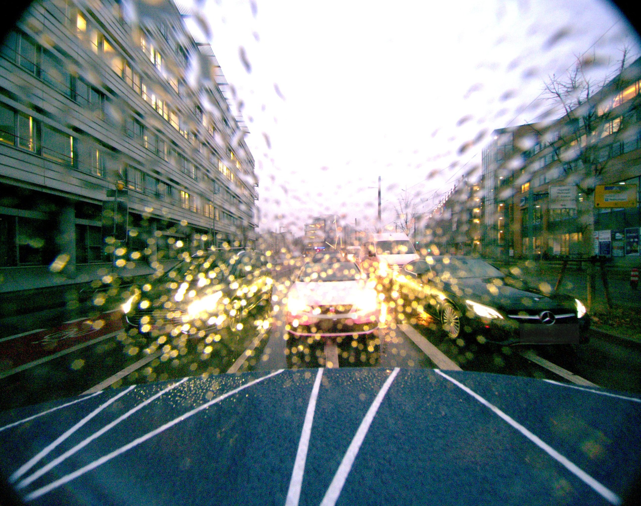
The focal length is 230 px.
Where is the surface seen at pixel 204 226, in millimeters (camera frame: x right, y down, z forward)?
(-12508, -3089, 23990)

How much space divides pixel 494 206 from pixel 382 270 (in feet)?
189

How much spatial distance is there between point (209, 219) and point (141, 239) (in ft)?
29.4

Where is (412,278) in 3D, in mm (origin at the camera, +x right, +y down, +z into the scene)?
(2315, 586, 5766)

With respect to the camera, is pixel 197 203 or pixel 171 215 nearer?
pixel 171 215

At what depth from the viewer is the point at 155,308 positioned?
11.8 ft

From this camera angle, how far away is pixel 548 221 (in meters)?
40.1

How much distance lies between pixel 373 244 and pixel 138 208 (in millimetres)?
15275

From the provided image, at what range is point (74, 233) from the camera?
1130 cm

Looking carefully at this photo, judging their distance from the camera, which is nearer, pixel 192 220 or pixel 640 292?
pixel 640 292

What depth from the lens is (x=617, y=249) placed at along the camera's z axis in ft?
96.0

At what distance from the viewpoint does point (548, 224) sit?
4017 cm

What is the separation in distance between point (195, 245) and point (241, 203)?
17802 millimetres

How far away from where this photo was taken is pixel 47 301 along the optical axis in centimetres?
856

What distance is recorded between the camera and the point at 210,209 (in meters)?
26.1

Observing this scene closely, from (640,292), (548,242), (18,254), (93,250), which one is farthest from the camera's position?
(548,242)

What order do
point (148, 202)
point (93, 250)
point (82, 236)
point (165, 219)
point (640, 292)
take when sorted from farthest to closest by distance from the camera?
1. point (165, 219)
2. point (148, 202)
3. point (93, 250)
4. point (82, 236)
5. point (640, 292)

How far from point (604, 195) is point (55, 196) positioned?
1522 inches

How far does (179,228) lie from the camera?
22.0m

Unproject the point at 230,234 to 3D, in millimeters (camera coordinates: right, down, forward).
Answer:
(-13207, -3048, 32525)

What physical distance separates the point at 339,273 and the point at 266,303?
278 cm

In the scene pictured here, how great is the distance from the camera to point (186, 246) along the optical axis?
22.9 metres

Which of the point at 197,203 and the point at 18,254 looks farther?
the point at 197,203
